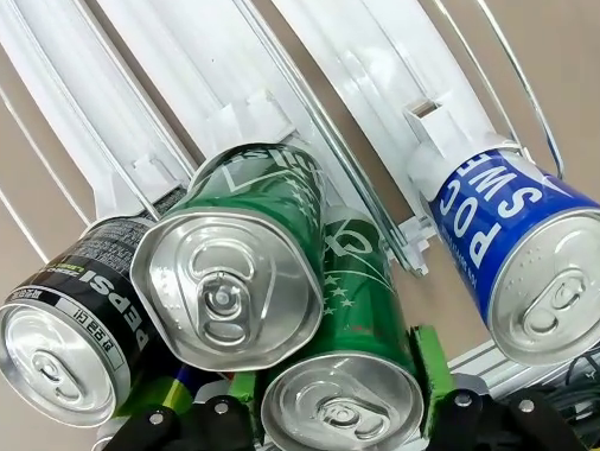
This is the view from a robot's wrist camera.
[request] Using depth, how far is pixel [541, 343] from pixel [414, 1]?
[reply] 17.6cm
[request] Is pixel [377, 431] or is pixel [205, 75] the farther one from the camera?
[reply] pixel [205, 75]
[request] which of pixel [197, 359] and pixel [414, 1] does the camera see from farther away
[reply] pixel [414, 1]
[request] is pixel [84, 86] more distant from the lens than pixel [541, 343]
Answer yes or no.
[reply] yes
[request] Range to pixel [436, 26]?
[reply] 20.9cm
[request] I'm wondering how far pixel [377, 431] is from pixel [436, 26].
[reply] 19.9cm
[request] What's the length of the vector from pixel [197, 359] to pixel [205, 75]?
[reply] 16.0cm
